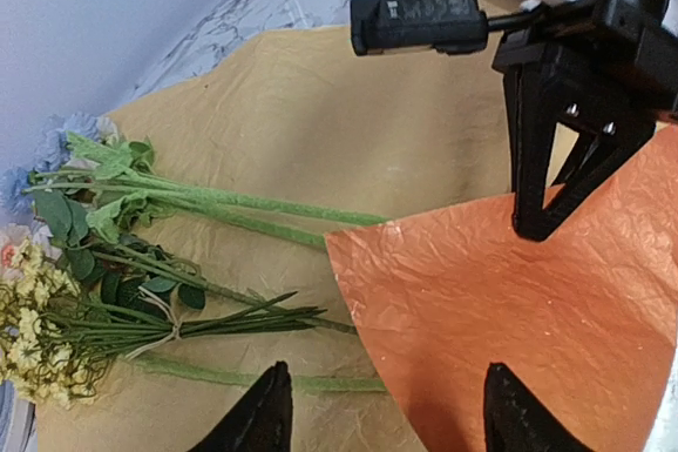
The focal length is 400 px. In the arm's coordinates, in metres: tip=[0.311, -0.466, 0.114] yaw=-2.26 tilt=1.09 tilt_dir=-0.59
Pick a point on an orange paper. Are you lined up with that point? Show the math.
Orange paper: at (577, 319)
Where the gripper would land if lowered vertically: (425, 409)
Gap right in the picture: about 0.078 m
Gap up in the picture: about 0.033 m
Picture right, in the arm's axes = (cos(yaw), sin(yaw)) = (cos(-2.26), sin(-2.26)) = (-0.636, -0.772)
Picture up, in the arm's axes = (-sin(yaw), cos(yaw)) = (0.772, -0.636)
Move = gap right * picture right + gap up * picture up = 0.078 * (-0.636, -0.772) + 0.033 * (0.772, -0.636) = (-0.024, -0.081) m
New position = tip + move = (0.311, -0.466) + (-0.024, -0.081) = (0.287, -0.547) m
Distance to move = sqrt((-0.024)^2 + (-0.081)^2) = 0.084 m
Lined up (within 0.02 m)? 0.084 >= 0.02, so no
